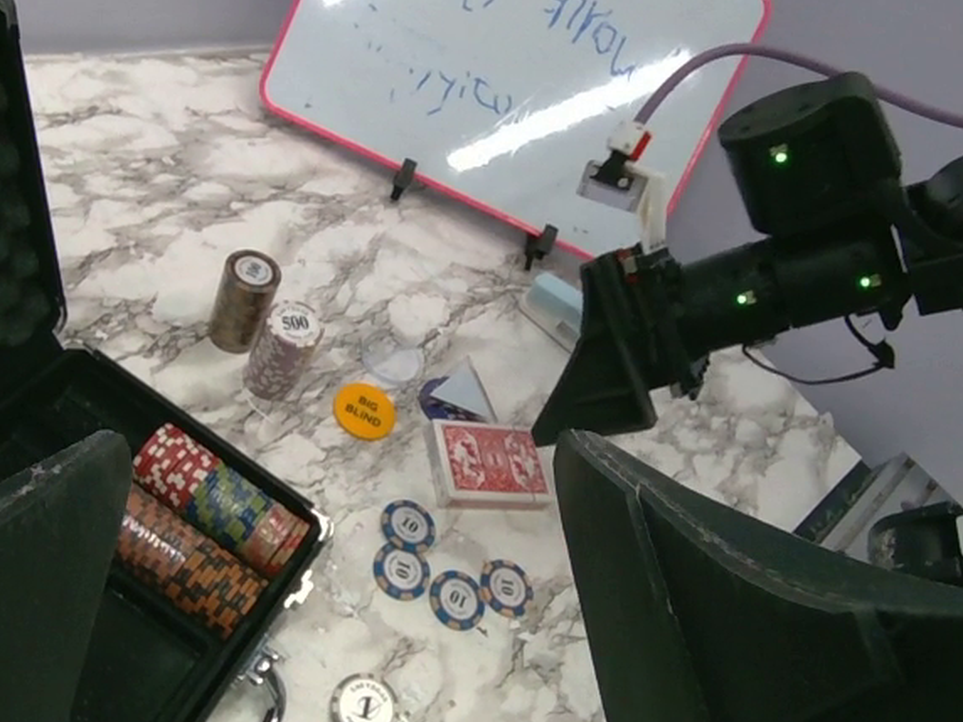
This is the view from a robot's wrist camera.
The gap from the gripper tips to the red-backed card deck is around 41 cm.
The orange BIG BLIND button lies roughly 40 cm from the fingertips.
